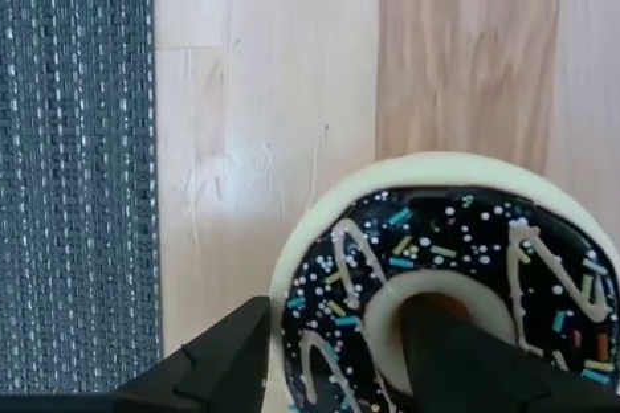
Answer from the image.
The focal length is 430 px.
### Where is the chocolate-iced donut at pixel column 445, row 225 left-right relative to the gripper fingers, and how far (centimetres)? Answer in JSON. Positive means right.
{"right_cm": 2.0}

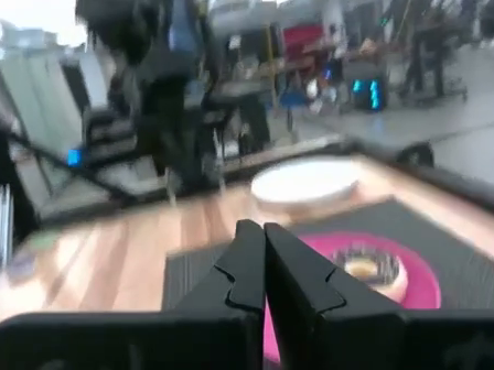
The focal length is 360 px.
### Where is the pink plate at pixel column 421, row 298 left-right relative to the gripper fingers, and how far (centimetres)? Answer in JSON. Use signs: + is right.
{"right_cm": 15.8}

